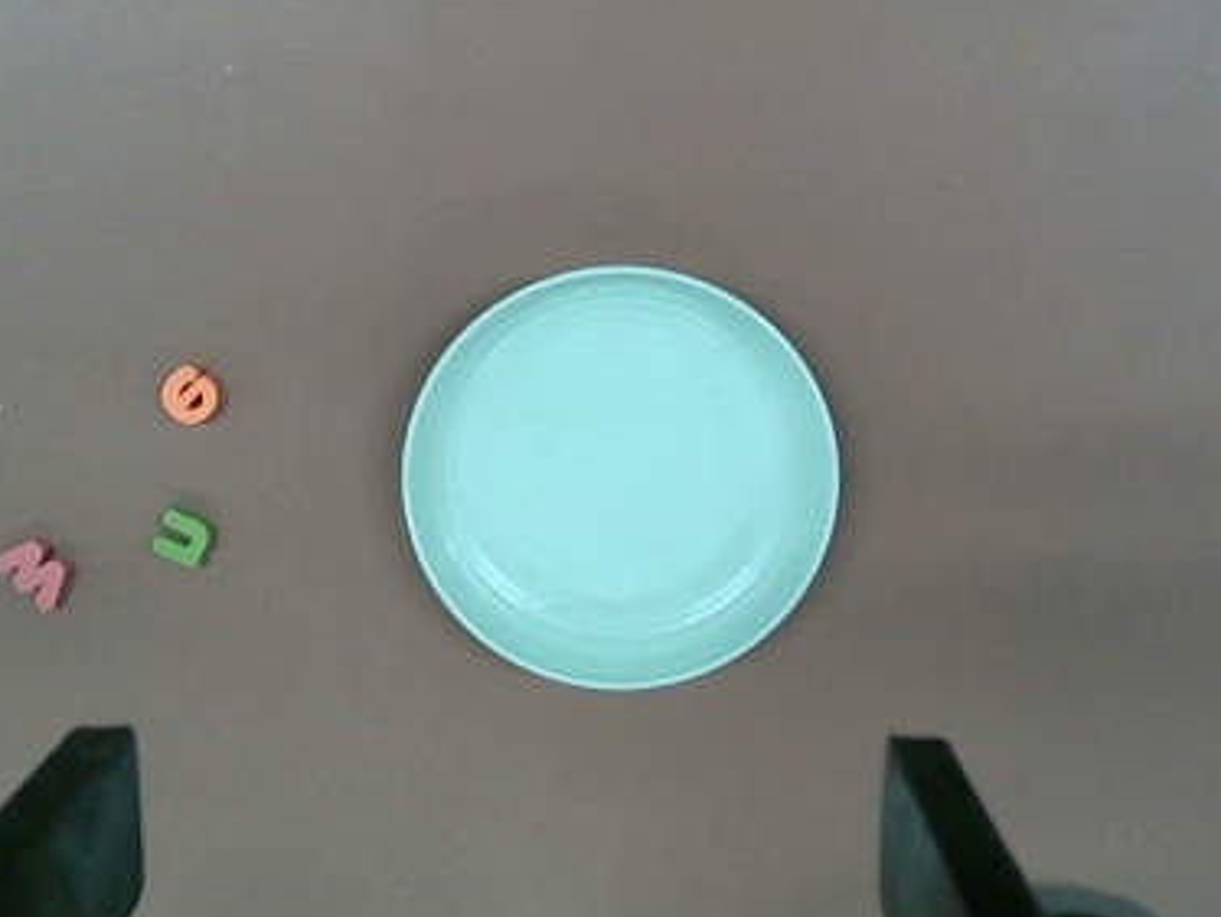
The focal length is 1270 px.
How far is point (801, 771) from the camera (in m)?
0.619
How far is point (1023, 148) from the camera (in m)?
0.577
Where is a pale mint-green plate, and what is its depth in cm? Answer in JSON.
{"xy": [621, 438], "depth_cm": 59.2}
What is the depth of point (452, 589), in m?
0.589
